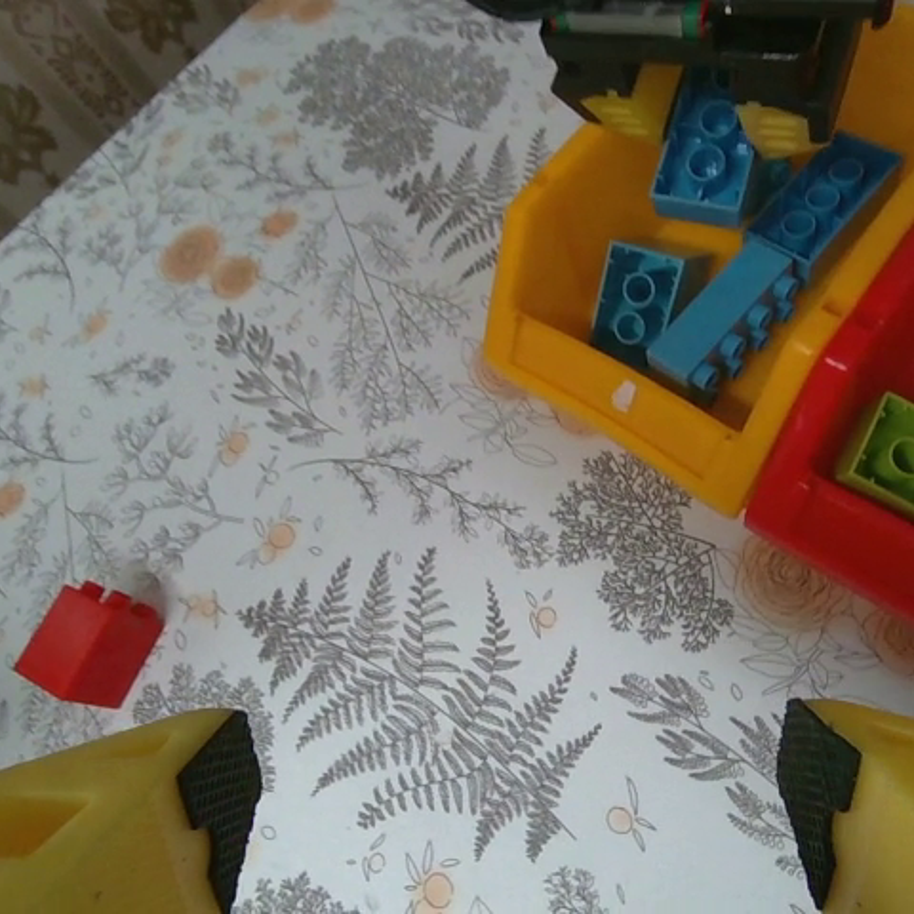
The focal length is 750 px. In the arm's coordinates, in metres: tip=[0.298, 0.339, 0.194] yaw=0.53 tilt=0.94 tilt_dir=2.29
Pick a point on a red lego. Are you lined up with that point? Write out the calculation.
Red lego: pixel (88, 644)
Going straight down, the gripper lands at: (652, 800)
Offset right in the picture ≈ -0.212 m
Offset up in the picture ≈ 0.061 m
Picture right, in the arm's axes = (cos(yaw), sin(yaw)) = (cos(0.53), sin(0.53)) = (0.863, 0.506)
Picture up, in the arm's axes = (-sin(yaw), cos(yaw)) = (-0.506, 0.863)
Move = offset right * picture right + offset up * picture up = -0.212 * (0.863, 0.506) + 0.061 * (-0.506, 0.863) = (-0.214, -0.055) m
Target = tip + move = (0.298, 0.339) + (-0.214, -0.055) = (0.084, 0.284) m
Distance to move = sqrt((-0.214)^2 + (-0.055)^2) = 0.221 m
Lined up (within 0.02 m)? 0.221 >= 0.02, so no
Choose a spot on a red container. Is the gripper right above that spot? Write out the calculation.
Red container: pixel (886, 555)
Going straight down, the gripper lands at: (652, 800)
Offset right in the picture ≈ 0.080 m
Offset up in the picture ≈ 0.063 m
Picture right, in the arm's axes = (cos(yaw), sin(yaw)) = (cos(0.53), sin(0.53)) = (0.863, 0.506)
Picture up, in the arm's axes = (-sin(yaw), cos(yaw)) = (-0.506, 0.863)
Move = offset right * picture right + offset up * picture up = 0.080 * (0.863, 0.506) + 0.063 * (-0.506, 0.863) = (0.037, 0.095) m
Target = tip + move = (0.298, 0.339) + (0.037, 0.095) = (0.335, 0.434) m
Distance to move = sqrt(0.037^2 + 0.095^2) = 0.102 m
Lined up (within 0.02 m)? 0.102 >= 0.02, so no
